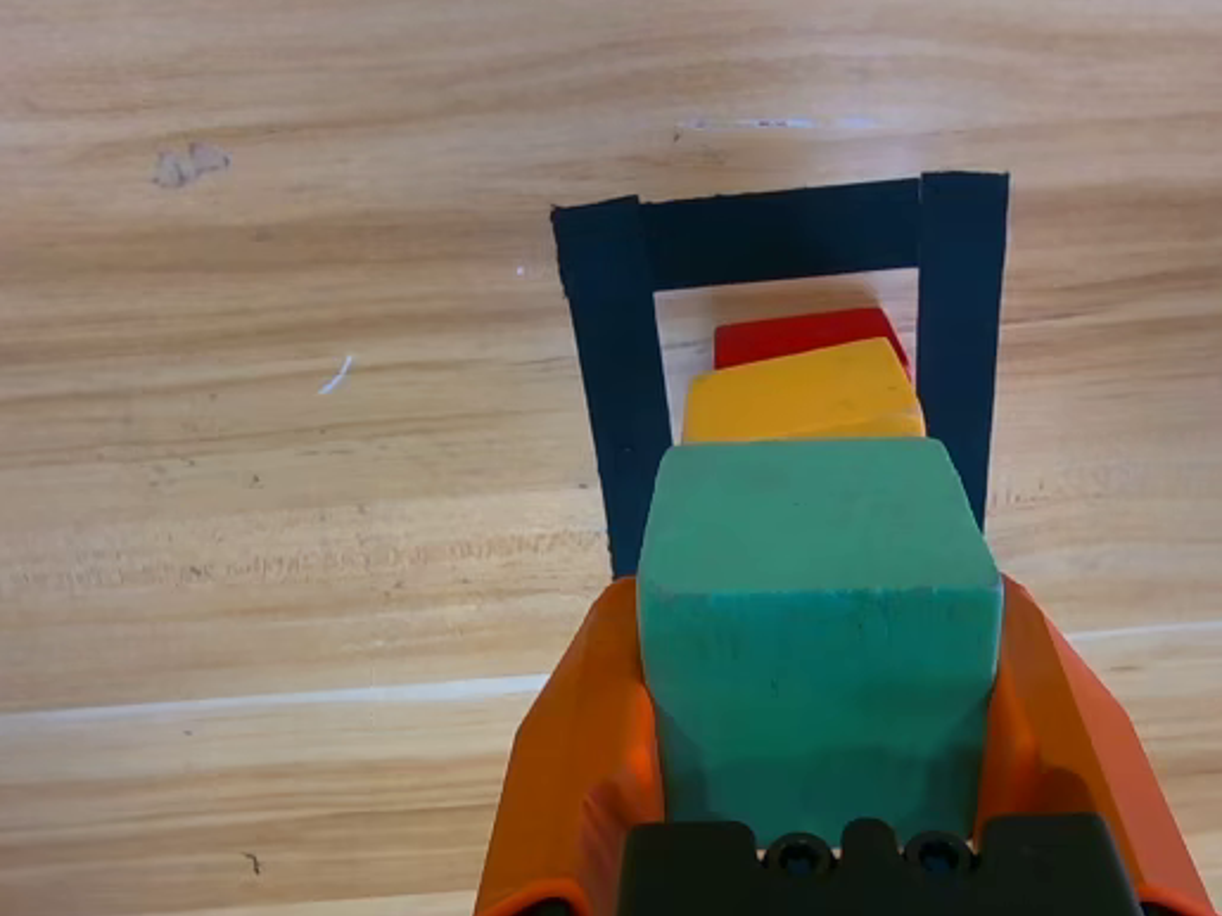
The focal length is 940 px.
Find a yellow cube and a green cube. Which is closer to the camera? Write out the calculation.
Yellow cube: at (798, 402), depth ≈ 16.6 cm
Green cube: at (812, 615), depth ≈ 10.4 cm
Depths: 10.4 < 16.6
Closer to the camera: green cube
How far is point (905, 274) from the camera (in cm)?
21.8
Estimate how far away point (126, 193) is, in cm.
20.3
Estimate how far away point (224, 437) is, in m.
0.233
